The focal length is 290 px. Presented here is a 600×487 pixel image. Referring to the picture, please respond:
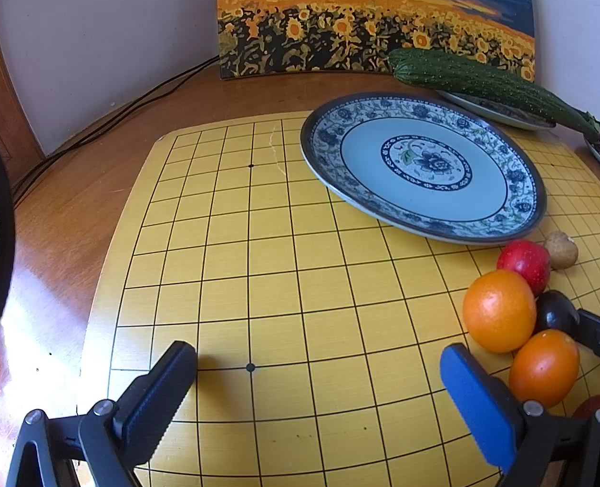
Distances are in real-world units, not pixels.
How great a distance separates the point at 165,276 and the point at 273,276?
0.06 meters

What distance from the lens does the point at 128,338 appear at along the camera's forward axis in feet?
0.39

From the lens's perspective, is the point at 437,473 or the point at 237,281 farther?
the point at 237,281

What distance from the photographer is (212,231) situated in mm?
158

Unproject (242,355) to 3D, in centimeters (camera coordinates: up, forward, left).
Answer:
(-4.6, 11.3, 2.4)

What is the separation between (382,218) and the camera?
0.429ft

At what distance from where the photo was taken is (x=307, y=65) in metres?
0.34

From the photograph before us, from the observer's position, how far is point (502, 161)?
0.596 feet

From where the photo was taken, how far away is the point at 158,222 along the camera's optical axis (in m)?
0.17

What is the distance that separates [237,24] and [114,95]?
208mm

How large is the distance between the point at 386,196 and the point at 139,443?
0.527ft

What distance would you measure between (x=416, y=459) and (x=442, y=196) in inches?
5.64

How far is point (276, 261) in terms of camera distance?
14.2 centimetres

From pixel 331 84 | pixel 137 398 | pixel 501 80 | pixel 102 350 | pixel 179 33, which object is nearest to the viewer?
pixel 137 398

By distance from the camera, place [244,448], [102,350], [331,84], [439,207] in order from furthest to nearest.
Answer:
[331,84], [439,207], [102,350], [244,448]

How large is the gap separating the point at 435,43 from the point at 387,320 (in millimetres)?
398

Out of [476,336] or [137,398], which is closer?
[137,398]

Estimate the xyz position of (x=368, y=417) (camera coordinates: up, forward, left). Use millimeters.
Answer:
(-65, 93, -25)

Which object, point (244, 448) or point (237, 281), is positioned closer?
point (244, 448)

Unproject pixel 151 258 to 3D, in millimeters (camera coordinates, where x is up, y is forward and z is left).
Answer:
(-7, 149, 84)

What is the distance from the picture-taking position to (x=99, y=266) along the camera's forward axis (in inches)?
5.97

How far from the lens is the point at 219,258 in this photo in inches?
5.72

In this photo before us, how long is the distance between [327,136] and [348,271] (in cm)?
10.8
